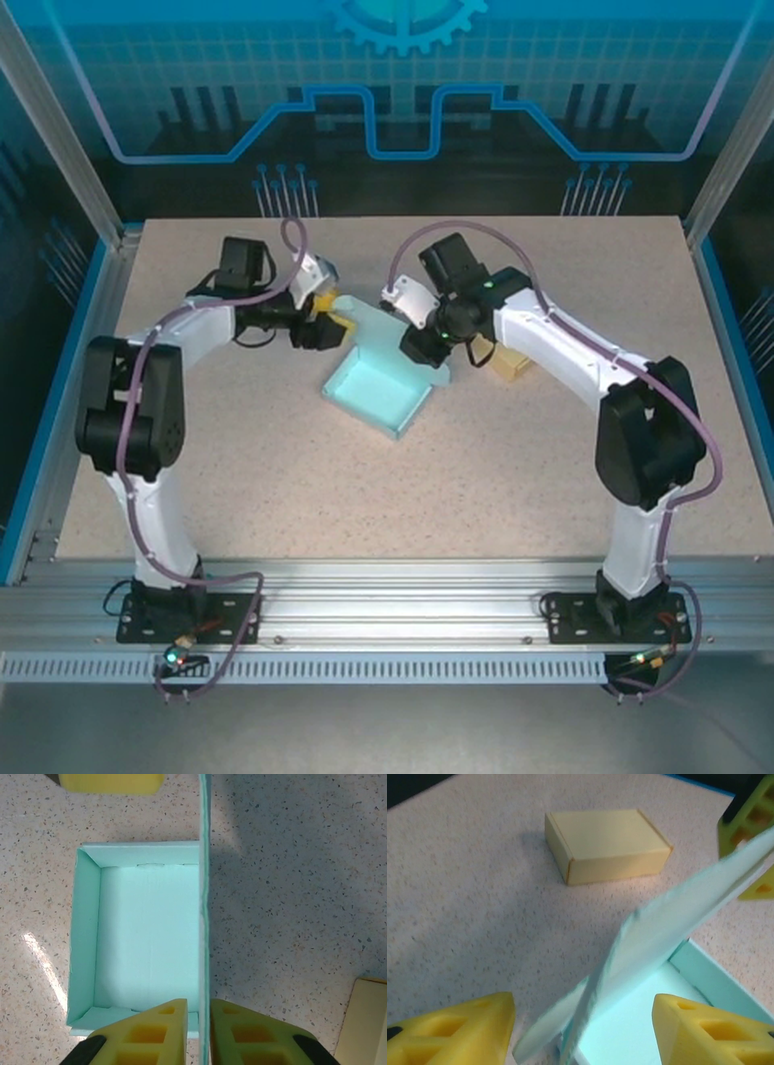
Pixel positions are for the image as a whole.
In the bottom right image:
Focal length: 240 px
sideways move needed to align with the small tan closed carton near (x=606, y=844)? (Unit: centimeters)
Looks like 2.7 centimeters right.
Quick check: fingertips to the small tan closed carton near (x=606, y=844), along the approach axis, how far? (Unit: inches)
Approximately 9.6 inches.
